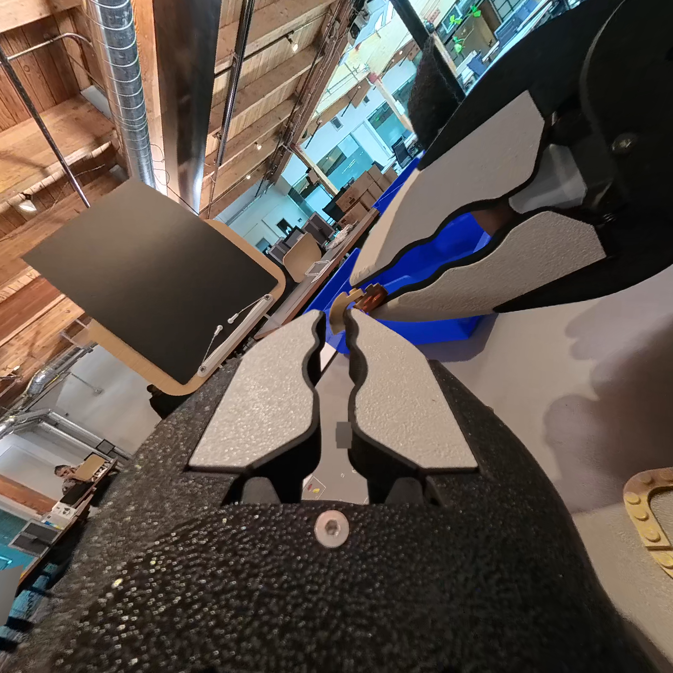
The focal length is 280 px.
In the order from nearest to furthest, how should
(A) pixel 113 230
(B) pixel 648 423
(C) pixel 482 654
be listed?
(C) pixel 482 654 < (B) pixel 648 423 < (A) pixel 113 230

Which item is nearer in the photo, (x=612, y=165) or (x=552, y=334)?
(x=612, y=165)

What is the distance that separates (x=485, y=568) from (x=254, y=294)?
0.607 metres

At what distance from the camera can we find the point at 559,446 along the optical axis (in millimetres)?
172

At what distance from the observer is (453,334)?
11.95 inches

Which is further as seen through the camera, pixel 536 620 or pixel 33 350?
pixel 33 350

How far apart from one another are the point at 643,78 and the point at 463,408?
4.49 inches

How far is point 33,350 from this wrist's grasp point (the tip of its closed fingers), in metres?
7.164

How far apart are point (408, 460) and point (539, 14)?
6417 mm

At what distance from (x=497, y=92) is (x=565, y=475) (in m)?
0.190

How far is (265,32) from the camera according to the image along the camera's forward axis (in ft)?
12.250

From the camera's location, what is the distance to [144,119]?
2474mm

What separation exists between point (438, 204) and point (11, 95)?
403.5 cm

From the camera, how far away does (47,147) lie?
261.4 centimetres

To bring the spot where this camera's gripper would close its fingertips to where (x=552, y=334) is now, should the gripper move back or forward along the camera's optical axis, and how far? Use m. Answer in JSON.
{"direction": "forward", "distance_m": 0.085}

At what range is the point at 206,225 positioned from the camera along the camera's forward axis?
0.613m

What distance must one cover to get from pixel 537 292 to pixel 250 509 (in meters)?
0.124

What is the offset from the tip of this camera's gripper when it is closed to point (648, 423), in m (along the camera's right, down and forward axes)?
(0.166, 0.057, 0.006)

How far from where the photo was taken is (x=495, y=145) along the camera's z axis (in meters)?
0.103

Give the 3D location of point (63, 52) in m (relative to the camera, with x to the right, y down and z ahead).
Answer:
(-2.327, -2.429, 2.411)

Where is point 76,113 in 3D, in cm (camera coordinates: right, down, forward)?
(-254.6, -218.9, 276.6)

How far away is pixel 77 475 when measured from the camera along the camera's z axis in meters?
4.407

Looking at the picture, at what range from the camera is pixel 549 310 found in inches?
9.80

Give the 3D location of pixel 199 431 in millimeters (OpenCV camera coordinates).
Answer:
(-34, 24, 70)

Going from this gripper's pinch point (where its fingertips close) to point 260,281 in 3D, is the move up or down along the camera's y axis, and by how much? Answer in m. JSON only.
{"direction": "up", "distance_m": 0.109}

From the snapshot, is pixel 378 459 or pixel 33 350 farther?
pixel 33 350

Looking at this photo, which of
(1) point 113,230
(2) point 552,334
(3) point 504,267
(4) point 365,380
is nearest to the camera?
(4) point 365,380
